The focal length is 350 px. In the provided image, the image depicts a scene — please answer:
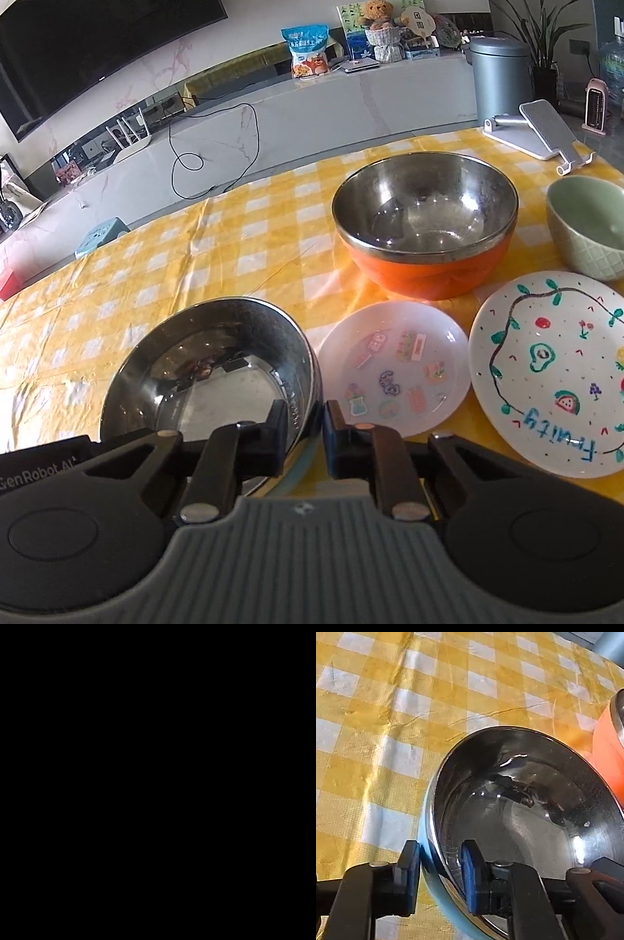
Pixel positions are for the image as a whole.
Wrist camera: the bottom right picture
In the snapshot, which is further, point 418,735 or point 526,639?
point 526,639

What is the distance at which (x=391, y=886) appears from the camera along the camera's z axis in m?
0.10

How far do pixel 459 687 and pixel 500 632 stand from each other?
0.14 metres

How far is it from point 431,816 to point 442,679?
0.641 ft

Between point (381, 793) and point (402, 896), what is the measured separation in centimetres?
13.4

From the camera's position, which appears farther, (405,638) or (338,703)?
(405,638)

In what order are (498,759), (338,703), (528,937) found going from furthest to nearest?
1. (338,703)
2. (498,759)
3. (528,937)

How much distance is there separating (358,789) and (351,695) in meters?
0.08

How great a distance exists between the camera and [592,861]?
201 millimetres

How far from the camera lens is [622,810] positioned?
20.1 cm

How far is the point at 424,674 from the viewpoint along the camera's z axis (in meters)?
0.30

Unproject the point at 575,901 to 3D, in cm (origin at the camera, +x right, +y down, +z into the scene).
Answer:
(2.9, 3.2, 9.0)

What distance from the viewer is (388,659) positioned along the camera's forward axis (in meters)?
0.29

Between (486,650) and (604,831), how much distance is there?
0.25m

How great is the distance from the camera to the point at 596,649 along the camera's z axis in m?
1.46

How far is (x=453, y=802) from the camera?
0.18 m

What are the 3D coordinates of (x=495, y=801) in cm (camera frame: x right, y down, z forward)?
(1.5, 0.9, 20.5)

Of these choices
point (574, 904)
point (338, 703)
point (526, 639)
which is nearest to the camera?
point (574, 904)

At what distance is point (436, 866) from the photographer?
13.8cm

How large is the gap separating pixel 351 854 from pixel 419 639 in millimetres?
227

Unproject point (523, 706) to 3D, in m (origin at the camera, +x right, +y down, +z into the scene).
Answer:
(0.053, -0.077, 0.336)

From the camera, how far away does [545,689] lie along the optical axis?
0.37 meters

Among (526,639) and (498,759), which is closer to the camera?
(498,759)
